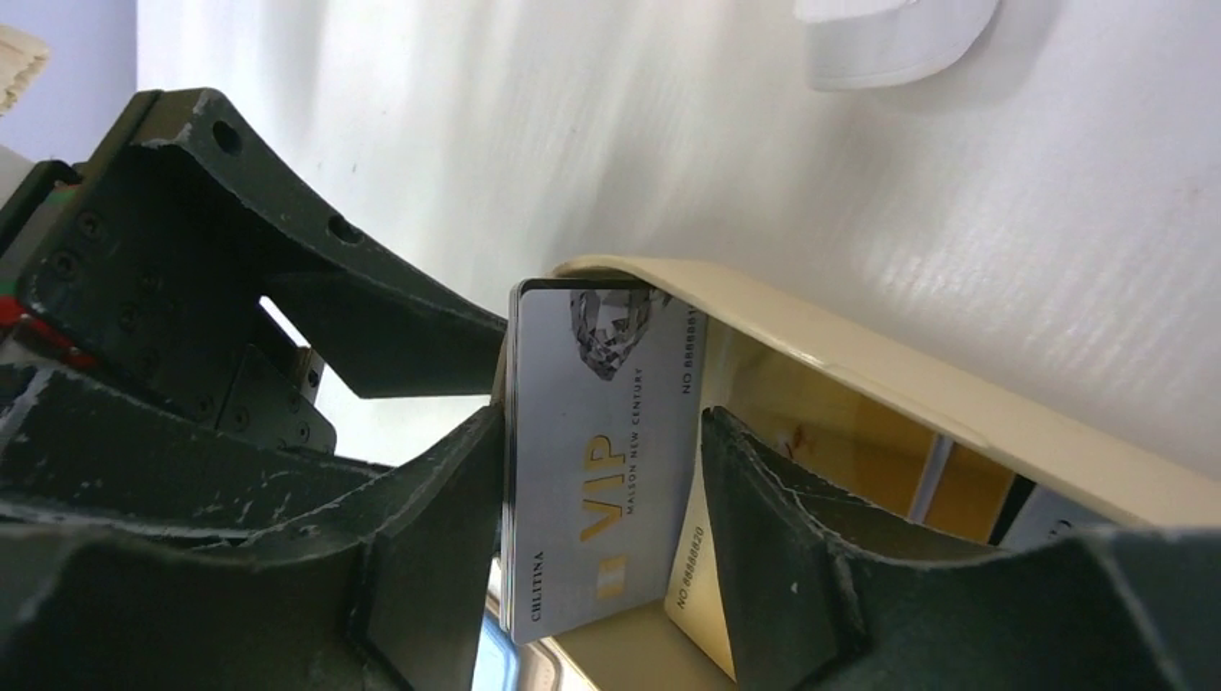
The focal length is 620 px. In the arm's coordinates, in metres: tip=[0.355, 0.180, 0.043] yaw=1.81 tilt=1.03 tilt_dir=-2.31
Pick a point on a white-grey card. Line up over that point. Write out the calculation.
White-grey card: at (608, 353)
Going straight down, the gripper lands at: (600, 417)
Gap right in the picture ≈ 0.009 m
Gap up in the picture ≈ 0.017 m
Picture right, in the arm's axes = (cos(yaw), sin(yaw)) = (cos(1.81), sin(1.81)) = (-0.237, 0.972)
Picture up, in the arm's axes = (-sin(yaw), cos(yaw)) = (-0.972, -0.237)
Move = gap right × picture right + gap up × picture up = 0.009 × (-0.237, 0.972) + 0.017 × (-0.972, -0.237) = (-0.019, 0.005) m
Goal = tip + move = (0.355, 0.180) + (-0.019, 0.005) = (0.336, 0.185) m
Length of the move = √((-0.019)² + 0.005²) = 0.01965 m
Lined up to begin with (within 0.02 m)? 0.01965 < 0.02, so yes
